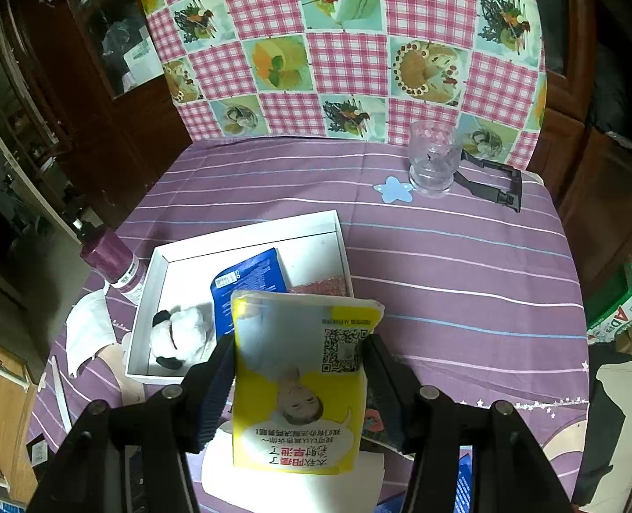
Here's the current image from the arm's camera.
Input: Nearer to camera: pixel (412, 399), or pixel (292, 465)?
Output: Pixel (412, 399).
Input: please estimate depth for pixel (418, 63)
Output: Roughly 31.2 centimetres.
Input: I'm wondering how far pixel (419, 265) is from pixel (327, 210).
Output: Roughly 15.9 centimetres.
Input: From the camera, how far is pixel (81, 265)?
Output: Roughly 138.4 centimetres.
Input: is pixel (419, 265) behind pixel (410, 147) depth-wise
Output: Nope.
